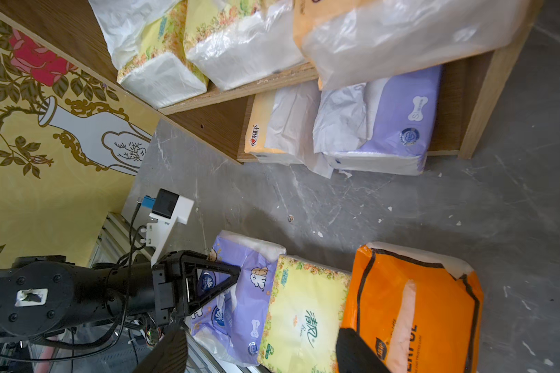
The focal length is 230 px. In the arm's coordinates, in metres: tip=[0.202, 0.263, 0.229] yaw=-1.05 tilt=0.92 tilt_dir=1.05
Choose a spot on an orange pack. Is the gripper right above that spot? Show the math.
Orange pack: pixel (421, 322)
Going straight down, the gripper lands at: (347, 309)
Gap right in the image ≈ 0.056 m
Gap up in the image ≈ -0.005 m
Image right, in the arm's axes = (cos(yaw), sin(yaw)) = (cos(-1.05), sin(-1.05)) = (0.498, -0.867)
Image up, in the arm's axes = (-sin(yaw), cos(yaw)) = (0.867, 0.498)
Move = gap right × image right + gap up × image up = 0.056 × (0.498, -0.867) + (-0.005) × (0.867, 0.498) = (0.024, -0.051) m
Goal = tip + move = (0.202, 0.263) + (0.024, -0.051) = (0.226, 0.212) m
Length of the move = √(0.024² + (-0.051)²) = 0.056 m
Lined up (within 0.02 m)? 0.056 ≥ 0.02, so no
